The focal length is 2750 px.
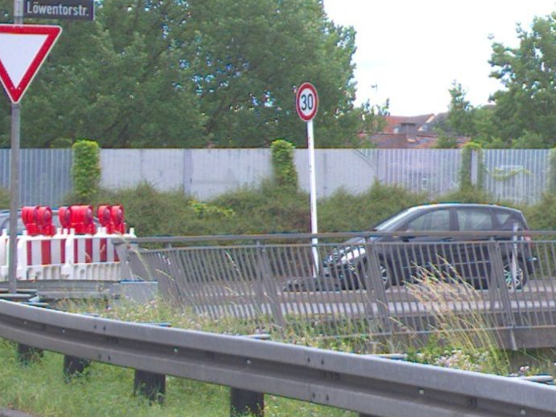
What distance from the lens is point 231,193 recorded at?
53.0 meters

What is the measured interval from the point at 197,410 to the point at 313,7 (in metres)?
57.0

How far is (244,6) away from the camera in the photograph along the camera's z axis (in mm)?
74432

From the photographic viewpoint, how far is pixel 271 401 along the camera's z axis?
1661 centimetres

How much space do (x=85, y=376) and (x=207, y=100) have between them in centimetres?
5109

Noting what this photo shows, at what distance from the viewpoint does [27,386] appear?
63.0 feet

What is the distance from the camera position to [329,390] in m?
14.8

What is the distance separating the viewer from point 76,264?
2812cm

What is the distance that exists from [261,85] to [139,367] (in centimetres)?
5226

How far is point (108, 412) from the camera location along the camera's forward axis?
17.7 meters

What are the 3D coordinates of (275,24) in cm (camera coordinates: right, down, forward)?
(-6, -480, 7241)

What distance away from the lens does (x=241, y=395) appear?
745 inches

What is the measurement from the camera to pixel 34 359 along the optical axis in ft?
70.7

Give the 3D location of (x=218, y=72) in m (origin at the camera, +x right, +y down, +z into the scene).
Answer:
(-1.52, -3.50, 71.45)

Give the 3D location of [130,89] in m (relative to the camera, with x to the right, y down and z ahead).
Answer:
(-3.86, -3.10, 72.53)
